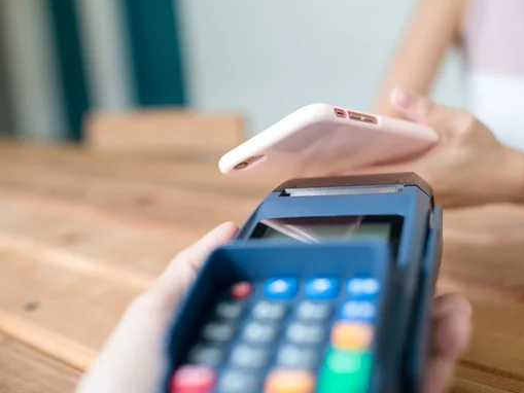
Tell me the distance from the camera to the pink phone case near (326, 143). I need it in centimeters. Answer: 52 centimeters
